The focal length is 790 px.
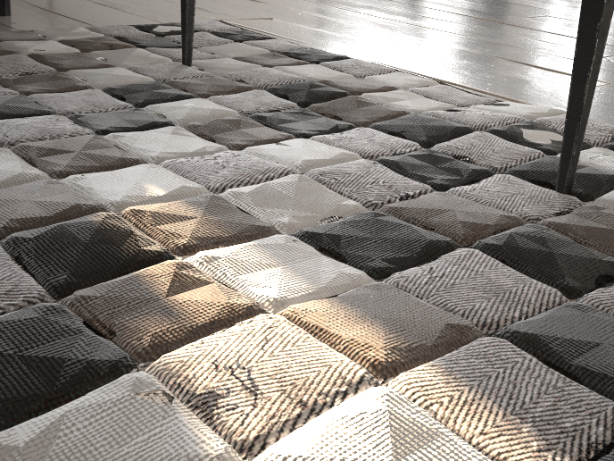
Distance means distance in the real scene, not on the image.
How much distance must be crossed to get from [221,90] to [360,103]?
0.65 feet

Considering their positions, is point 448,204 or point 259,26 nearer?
point 448,204

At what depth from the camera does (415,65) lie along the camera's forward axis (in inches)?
57.6

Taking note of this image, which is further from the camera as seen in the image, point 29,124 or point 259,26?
point 259,26

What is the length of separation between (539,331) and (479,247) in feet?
0.45

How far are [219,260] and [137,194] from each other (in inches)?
5.9

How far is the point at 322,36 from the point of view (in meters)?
1.71

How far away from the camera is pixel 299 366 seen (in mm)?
466

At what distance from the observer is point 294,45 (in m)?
1.48

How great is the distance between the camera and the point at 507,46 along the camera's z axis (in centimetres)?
177

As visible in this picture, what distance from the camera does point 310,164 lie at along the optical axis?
0.82 meters

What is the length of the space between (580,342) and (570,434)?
10 cm

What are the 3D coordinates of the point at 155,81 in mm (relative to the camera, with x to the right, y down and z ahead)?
(-218, -215, 1141)

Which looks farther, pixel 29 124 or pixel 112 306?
pixel 29 124

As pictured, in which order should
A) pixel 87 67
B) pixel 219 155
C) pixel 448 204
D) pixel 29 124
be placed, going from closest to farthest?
pixel 448 204 → pixel 219 155 → pixel 29 124 → pixel 87 67

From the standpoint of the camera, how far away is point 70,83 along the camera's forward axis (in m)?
1.11

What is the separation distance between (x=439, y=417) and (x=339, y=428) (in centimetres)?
6

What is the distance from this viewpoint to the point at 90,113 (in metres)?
0.99

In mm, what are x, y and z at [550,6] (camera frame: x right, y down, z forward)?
(836, -767, 2635)

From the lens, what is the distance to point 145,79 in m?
1.15

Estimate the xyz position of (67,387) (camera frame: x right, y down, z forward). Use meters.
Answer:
(-0.13, 0.09, 0.45)

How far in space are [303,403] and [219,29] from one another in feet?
4.13

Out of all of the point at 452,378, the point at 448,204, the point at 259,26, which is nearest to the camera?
the point at 452,378
